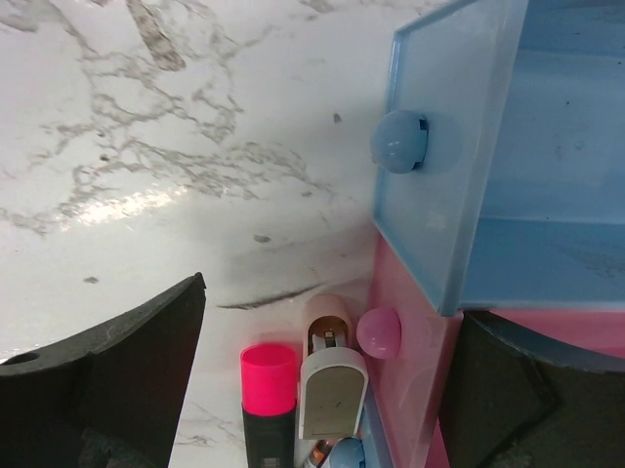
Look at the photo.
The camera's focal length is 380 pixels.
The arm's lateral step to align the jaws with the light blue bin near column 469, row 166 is 39 millimeters right.
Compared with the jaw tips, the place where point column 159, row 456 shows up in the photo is lower.
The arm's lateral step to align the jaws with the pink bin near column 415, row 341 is 36 millimeters right.
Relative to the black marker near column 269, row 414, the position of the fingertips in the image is higher.
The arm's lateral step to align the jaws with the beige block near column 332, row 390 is 11 millimeters right.
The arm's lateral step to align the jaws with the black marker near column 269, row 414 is 19 millimeters left.
